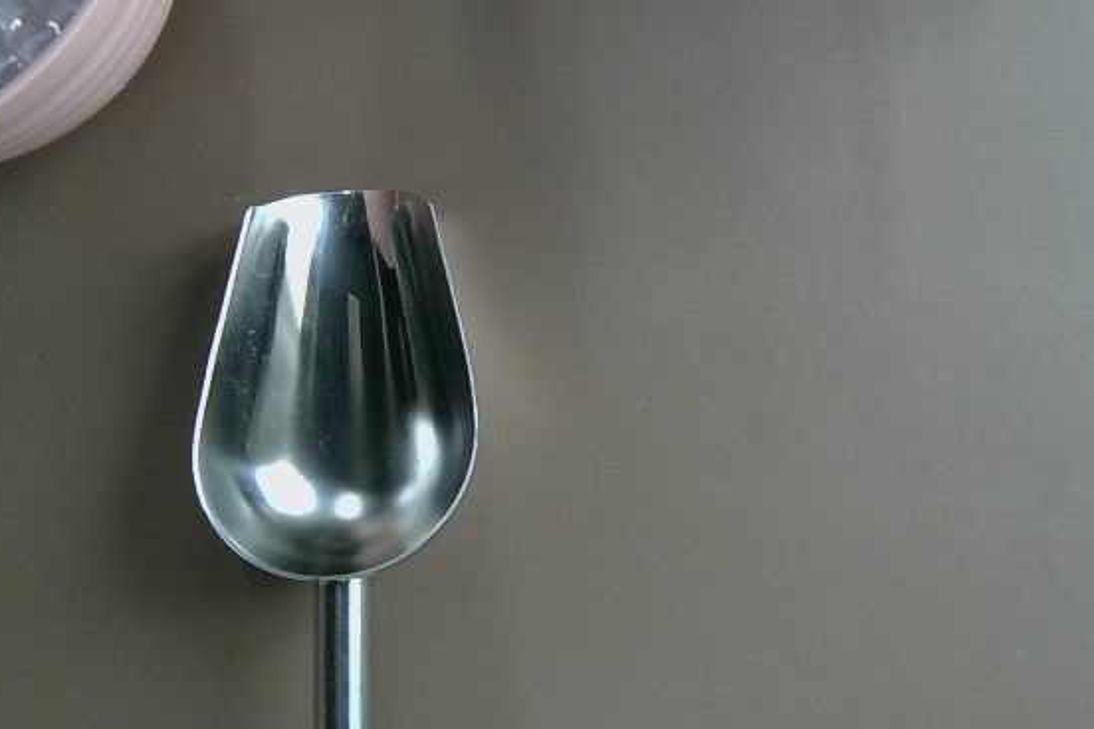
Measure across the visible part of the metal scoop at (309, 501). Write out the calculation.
Actual size: about 8.6 cm
Endpoints: (194, 485), (445, 520)
Apparent size = sqrt((445 - 194)^2 + (520 - 485)^2) = 253 px
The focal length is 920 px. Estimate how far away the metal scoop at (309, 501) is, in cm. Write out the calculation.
Depth = focal length * actual size / apparent size = 920 * 8.6 / 253 = 31.3 cm
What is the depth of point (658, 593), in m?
0.352
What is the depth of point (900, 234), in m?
0.362
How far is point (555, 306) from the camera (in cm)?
36.0
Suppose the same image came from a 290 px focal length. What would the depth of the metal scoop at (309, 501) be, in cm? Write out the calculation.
Depth = focal length * actual size / apparent size = 290 * 8.6 / 253 = 9.9 cm
